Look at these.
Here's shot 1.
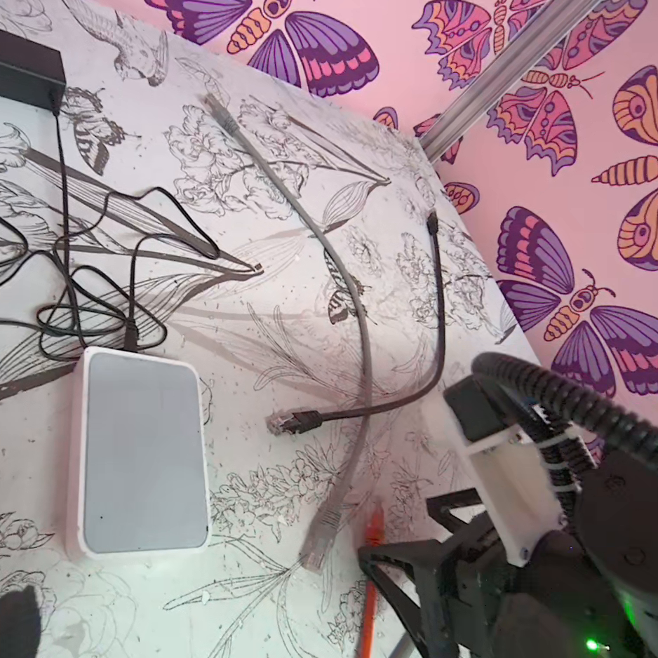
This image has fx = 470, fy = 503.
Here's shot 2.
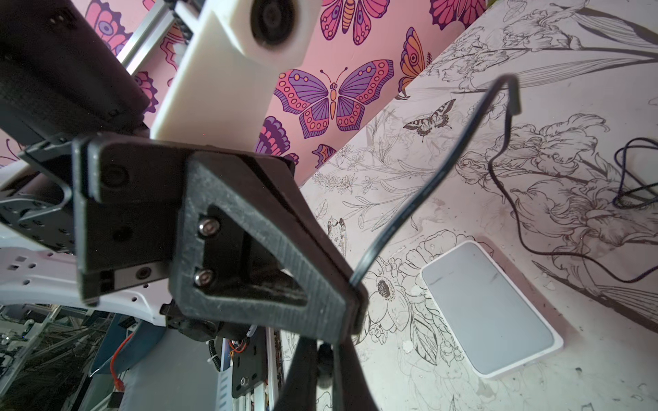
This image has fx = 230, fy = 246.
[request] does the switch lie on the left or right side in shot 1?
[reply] Left.
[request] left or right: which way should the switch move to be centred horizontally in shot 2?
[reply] Left.
